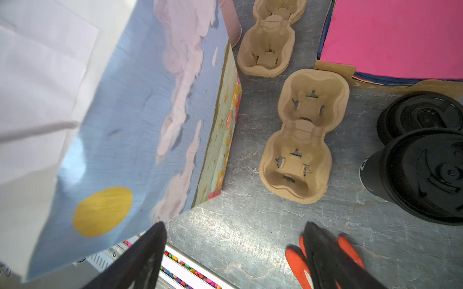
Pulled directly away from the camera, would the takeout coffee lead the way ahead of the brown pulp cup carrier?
no

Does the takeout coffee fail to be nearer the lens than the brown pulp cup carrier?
no

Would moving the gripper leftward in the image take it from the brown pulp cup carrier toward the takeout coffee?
no

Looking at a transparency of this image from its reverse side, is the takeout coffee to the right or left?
left

